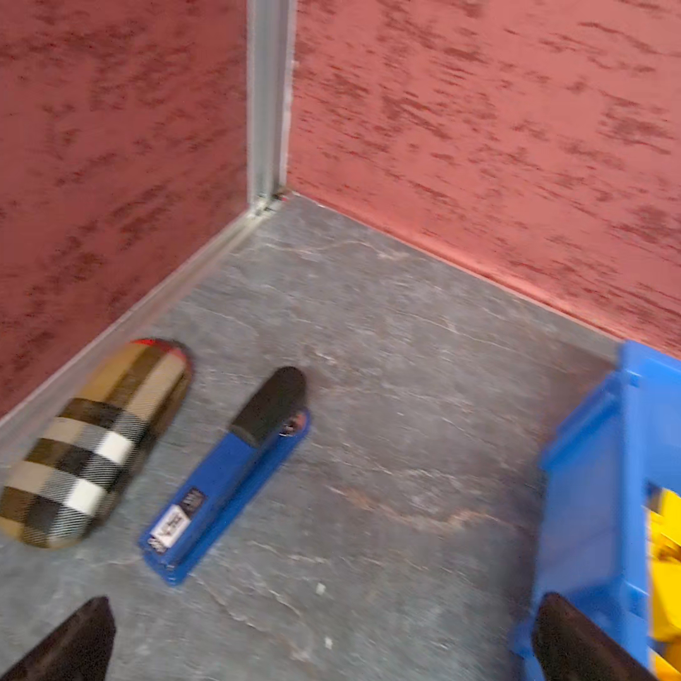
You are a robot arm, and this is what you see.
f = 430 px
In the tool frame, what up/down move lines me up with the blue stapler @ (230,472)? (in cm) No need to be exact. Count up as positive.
-8

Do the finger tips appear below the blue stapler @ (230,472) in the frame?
Yes.

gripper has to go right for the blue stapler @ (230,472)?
No.

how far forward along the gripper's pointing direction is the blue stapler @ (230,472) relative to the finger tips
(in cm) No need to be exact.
16

